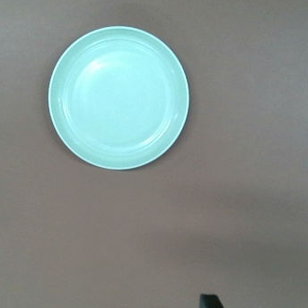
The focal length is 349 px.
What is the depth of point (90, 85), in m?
0.506
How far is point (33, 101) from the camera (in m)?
0.521
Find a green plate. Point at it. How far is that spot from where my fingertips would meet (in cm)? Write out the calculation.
Where the fingertips would meet: pixel (100, 302), depth: about 16.4 cm
Green plate: pixel (119, 97), depth: about 50.9 cm
Ahead = object depth - fingertip depth = 50.9 - 16.4 = 34.5 cm
Right of the fingertips: about 0.4 cm
Down from the fingertips: about -17.4 cm
Straight-line distance = sqrt(ahead^2 + right^2 + down^2) = sqrt(34.5^2 + 0.4^2 + (-17.4)^2) = 38.6 cm
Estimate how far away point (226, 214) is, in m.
0.551
